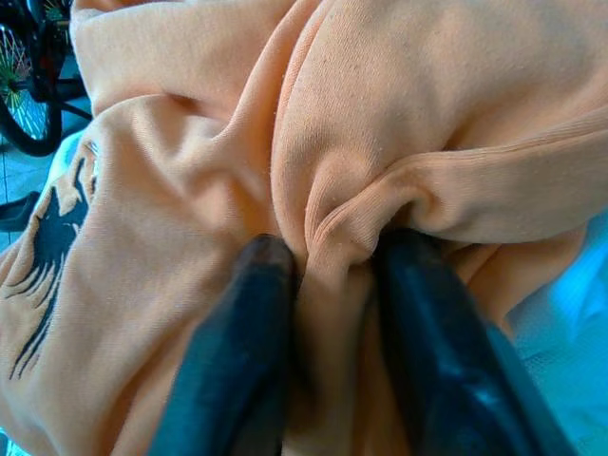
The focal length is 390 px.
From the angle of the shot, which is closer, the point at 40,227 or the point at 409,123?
the point at 409,123

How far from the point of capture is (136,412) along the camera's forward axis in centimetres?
8.8

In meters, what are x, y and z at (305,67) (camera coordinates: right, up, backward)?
(0.000, 0.033, -0.082)

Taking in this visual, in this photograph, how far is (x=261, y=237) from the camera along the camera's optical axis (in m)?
0.09

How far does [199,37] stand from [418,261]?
0.08 metres

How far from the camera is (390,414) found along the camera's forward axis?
3.01 inches

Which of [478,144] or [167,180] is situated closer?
[478,144]

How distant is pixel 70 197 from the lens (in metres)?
0.12

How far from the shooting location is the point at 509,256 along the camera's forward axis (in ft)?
0.29

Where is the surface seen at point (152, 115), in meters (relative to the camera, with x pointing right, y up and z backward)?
(-0.044, 0.030, -0.110)

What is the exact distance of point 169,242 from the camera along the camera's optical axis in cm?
9.6

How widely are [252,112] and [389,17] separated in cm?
3.8

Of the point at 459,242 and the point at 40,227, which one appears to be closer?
the point at 459,242

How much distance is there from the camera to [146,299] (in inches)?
3.65

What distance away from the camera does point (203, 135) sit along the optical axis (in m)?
0.10

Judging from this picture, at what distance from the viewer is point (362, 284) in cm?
7.7

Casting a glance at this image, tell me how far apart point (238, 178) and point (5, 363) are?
0.289 ft

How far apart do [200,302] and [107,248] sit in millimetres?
30

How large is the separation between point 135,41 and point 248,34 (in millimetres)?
38

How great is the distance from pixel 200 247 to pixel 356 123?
4.7 centimetres

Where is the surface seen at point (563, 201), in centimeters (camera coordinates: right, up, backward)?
(4.9, 0.4, -7.3)
